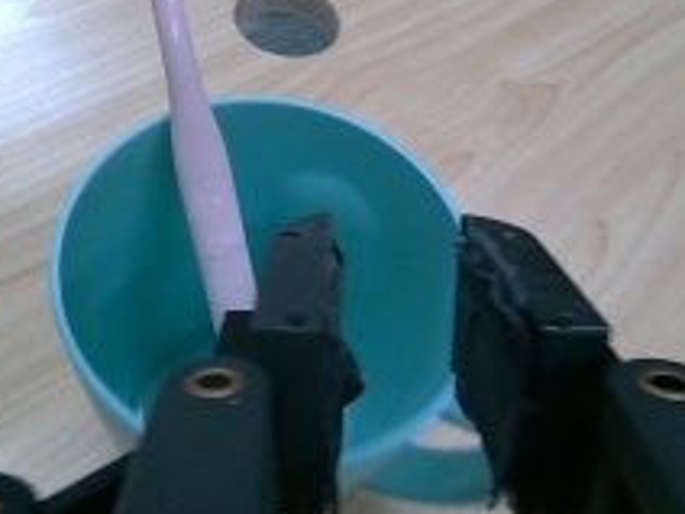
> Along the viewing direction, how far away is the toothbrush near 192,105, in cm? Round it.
15 centimeters
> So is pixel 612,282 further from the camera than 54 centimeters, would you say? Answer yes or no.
no
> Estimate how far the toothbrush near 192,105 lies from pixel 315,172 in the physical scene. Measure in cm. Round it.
4 centimeters
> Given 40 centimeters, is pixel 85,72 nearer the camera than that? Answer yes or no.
yes
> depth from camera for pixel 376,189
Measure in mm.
177 millimeters
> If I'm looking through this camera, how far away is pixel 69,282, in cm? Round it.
14 centimeters
